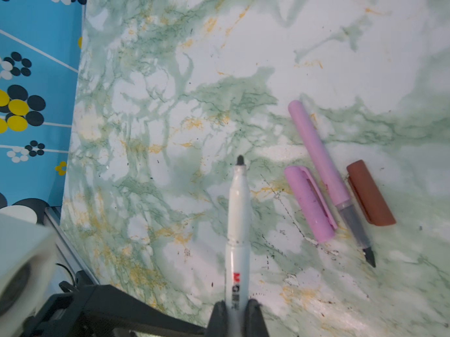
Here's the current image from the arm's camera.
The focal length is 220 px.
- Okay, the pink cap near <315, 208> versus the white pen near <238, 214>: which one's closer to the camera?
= white pen
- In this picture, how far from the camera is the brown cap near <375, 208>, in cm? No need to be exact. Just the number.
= 14
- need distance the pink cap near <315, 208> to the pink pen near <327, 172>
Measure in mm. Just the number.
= 26
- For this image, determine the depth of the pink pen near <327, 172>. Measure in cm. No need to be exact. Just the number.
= 16
